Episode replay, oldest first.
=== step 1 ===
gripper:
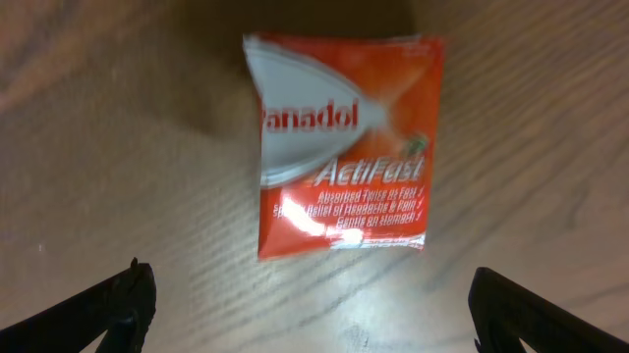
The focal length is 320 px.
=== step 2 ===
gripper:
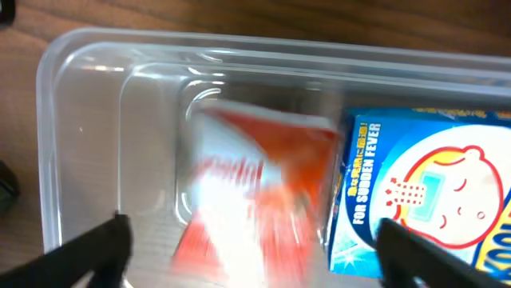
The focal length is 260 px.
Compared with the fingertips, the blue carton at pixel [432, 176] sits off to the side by 10 cm to the right.
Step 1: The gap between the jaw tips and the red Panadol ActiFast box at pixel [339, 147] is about 5 cm.
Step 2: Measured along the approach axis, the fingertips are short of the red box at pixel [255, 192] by 5 cm.
